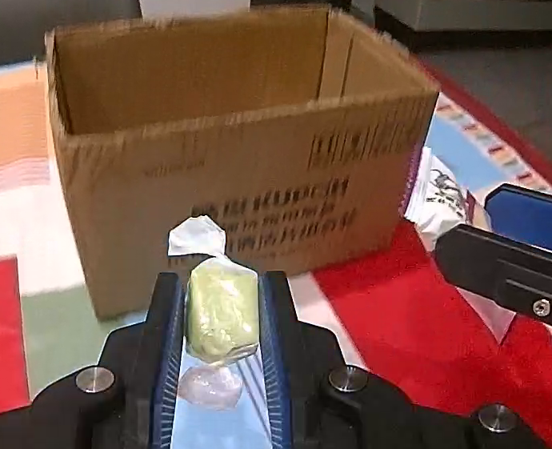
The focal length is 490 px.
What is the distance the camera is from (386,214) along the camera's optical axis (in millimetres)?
358

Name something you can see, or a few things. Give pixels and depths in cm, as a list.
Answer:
- soft pale-green candy (222, 313): 11.7 cm

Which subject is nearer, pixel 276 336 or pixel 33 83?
pixel 276 336

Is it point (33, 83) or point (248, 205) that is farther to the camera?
point (33, 83)

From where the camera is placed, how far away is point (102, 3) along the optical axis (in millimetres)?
634

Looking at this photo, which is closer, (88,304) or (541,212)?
(541,212)

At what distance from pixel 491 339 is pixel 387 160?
0.162 m

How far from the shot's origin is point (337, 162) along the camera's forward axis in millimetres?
296

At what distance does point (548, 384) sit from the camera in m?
0.315

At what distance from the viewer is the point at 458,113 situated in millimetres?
583

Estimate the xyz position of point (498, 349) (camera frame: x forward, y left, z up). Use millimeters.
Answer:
(338, -169, -97)

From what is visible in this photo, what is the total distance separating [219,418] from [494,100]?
2.316 m

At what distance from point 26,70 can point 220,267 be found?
23.07 inches

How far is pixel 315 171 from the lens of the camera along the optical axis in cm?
29.5

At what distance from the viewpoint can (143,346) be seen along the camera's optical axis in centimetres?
9.2

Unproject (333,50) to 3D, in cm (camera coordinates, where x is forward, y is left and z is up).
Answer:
(39.8, -5.1, 14.6)

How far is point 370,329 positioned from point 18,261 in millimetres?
271

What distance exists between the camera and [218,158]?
0.257 meters
